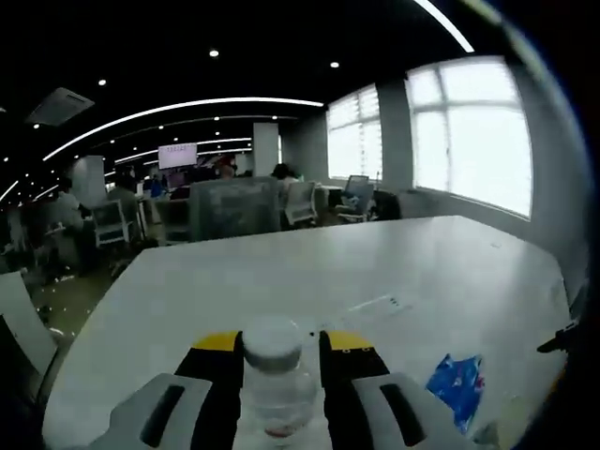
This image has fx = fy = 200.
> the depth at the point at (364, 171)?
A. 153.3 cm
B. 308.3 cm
B.
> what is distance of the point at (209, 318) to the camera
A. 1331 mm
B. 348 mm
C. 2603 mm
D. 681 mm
B.
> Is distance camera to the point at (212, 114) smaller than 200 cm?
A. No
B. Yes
A.
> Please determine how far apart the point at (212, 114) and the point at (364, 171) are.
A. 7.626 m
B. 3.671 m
B.
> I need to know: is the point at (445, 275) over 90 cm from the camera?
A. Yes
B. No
B.
